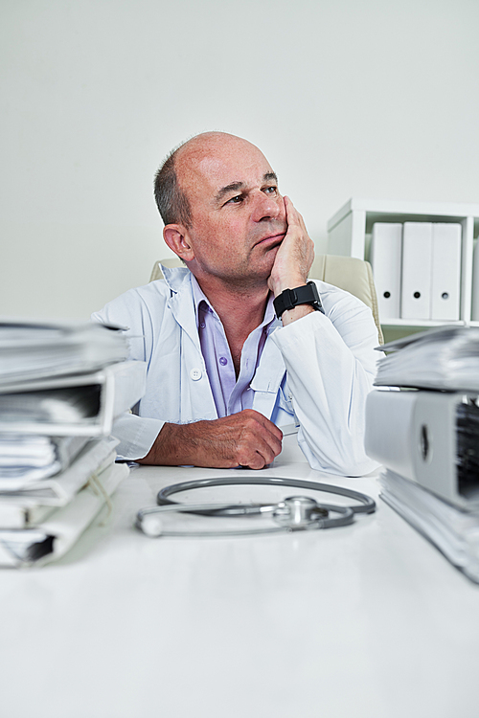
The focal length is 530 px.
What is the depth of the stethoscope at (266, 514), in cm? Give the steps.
Edges: (136, 516), (376, 507)
Real size ≈ 19.7 cm
Size in the image = √((376 − 136)² + (516 − 507)²) = 240 px
Distance = focal length × real size / size in the image = 530 × 19.7 / 240 = 43.5 cm
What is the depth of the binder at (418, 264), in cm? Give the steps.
Edges: (418, 222), (415, 318)
Real size ≈ 36.7 cm
Size in the image = √((418 − 415)² + (318 − 222)²) = 96 px
Distance = focal length × real size / size in the image = 530 × 36.7 / 96 = 202.6 cm
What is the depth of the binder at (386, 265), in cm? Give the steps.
Edges: (387, 223), (384, 319)
Real size ≈ 37.2 cm
Size in the image = √((387 − 384)² + (319 − 223)²) = 96 px
Distance = focal length × real size / size in the image = 530 × 37.2 / 96 = 205.4 cm
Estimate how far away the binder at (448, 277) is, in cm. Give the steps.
Edges: (446, 223), (445, 320)
Real size ≈ 37.0 cm
Size in the image = √((446 − 445)² + (320 − 223)²) = 97 px
Distance = focal length × real size / size in the image = 530 × 37.0 / 97 = 202.2 cm
